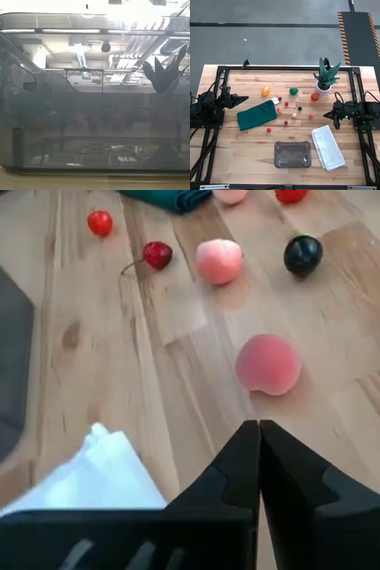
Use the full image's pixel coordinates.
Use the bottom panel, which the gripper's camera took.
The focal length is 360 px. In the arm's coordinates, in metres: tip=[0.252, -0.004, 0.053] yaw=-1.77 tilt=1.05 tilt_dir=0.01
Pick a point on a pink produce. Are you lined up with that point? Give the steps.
Pink produce: pixel (268, 363)
Where the gripper would land if lowered straight down: (300, 500)
Error right in the image ≈ -0.004 m
Error up in the image ≈ 0.061 m
Image right, in the arm's axes = (cos(yaw), sin(yaw)) = (cos(-1.77), sin(-1.77)) = (-0.198, -0.980)
Image up, in the arm's axes = (-sin(yaw), cos(yaw)) = (0.980, -0.198)
Move = error right · image right + error up · image up = -0.004 · (-0.198, -0.980) + 0.061 · (0.980, -0.198) = (0.061, -0.008) m
Goal = tip + move = (0.252, -0.004) + (0.061, -0.008) = (0.313, -0.012) m
Length of the move = √(0.061² + (-0.008)²) = 0.062 m
Lined up (within 0.02 m)? 0.062 ≥ 0.02, so no
